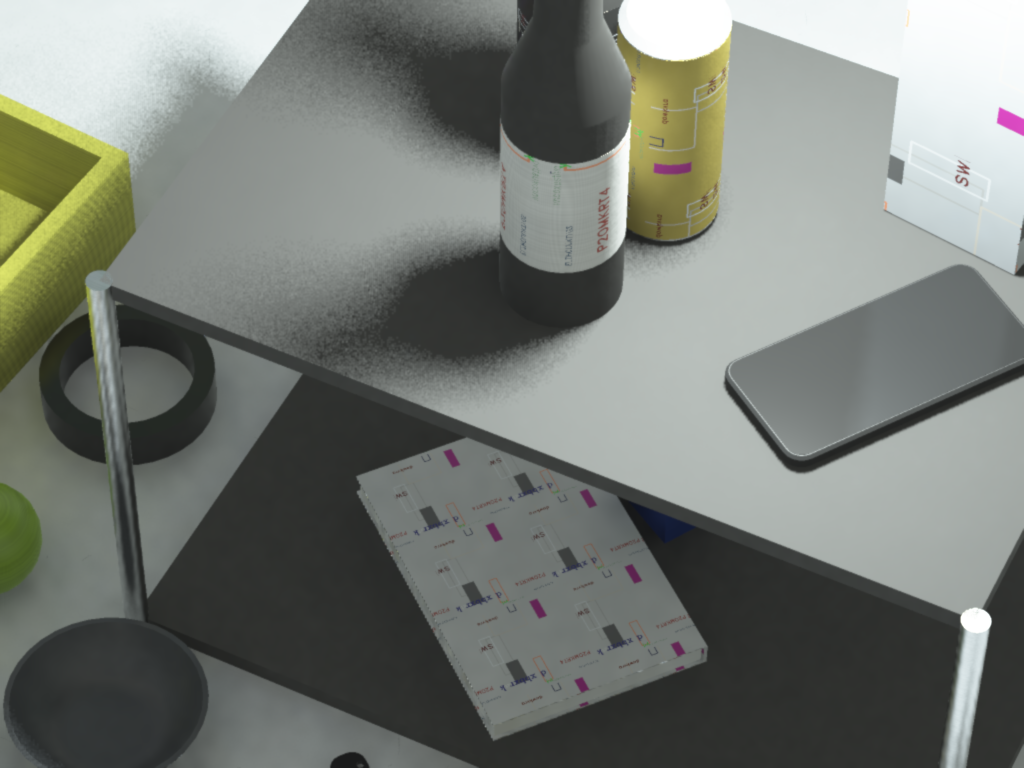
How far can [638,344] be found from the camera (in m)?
1.869

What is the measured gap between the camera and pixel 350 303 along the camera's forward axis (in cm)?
188.5

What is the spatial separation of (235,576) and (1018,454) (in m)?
0.489

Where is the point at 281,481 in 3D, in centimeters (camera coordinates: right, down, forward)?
(-12.8, 5.4, 216.1)

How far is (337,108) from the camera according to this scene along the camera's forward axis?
1.968 m

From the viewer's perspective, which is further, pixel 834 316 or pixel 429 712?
pixel 429 712

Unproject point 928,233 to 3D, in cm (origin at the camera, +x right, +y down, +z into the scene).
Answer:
(20.4, -7.4, 191.6)

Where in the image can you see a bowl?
[106,697]

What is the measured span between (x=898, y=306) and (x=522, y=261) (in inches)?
7.23

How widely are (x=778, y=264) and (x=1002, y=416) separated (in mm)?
139

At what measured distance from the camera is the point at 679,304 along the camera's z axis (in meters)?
1.886

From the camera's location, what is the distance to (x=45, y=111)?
235.5cm

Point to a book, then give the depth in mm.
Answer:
(528,582), 2099 mm

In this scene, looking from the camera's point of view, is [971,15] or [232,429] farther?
[232,429]

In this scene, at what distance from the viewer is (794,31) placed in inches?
94.63

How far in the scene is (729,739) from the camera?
2.052m

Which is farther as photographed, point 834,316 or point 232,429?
point 232,429

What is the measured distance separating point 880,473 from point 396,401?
9.10 inches

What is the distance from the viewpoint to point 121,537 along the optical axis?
6.691 feet
